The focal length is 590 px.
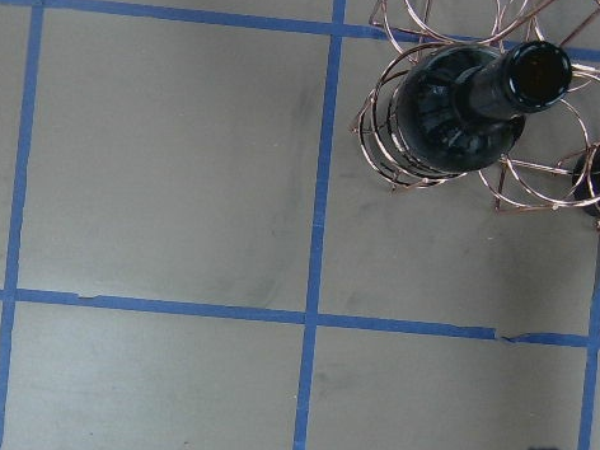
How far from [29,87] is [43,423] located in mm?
272

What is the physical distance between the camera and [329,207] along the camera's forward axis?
1.575 feet

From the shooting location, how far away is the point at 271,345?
1.562 feet

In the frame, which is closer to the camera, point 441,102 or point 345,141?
point 441,102

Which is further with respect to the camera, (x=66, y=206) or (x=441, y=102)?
(x=66, y=206)

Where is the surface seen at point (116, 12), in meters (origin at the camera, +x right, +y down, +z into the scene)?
(-0.148, -0.172, 0.480)

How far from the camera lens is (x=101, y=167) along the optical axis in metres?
0.477

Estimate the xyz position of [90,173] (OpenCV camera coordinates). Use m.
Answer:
(-0.169, -0.041, 0.476)

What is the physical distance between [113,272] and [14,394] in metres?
0.127

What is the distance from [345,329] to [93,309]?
0.204 meters

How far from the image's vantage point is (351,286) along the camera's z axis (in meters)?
0.479

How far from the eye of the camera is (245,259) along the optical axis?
0.478 m

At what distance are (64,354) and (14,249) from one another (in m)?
0.093

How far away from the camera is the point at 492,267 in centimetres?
48.2

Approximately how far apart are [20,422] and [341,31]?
1.346 feet

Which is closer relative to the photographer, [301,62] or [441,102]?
[441,102]

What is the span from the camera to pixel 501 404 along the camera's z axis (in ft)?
1.572

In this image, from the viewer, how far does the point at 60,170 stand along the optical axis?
1.561 feet

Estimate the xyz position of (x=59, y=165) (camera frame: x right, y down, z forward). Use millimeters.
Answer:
(-194, -48, 476)

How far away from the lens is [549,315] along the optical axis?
1.581 feet
